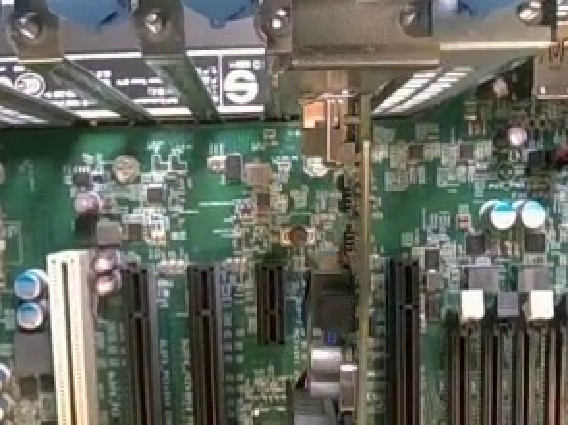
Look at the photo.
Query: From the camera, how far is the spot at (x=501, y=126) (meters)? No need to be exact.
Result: About 0.24 m
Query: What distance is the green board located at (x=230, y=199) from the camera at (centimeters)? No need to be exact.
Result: About 24 cm
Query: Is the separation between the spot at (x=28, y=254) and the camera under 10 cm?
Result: No
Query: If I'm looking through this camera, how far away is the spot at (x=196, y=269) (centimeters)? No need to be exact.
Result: About 23 cm
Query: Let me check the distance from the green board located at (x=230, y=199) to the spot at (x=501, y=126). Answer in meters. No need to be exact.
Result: About 0.09 m
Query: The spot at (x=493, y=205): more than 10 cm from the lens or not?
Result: Yes
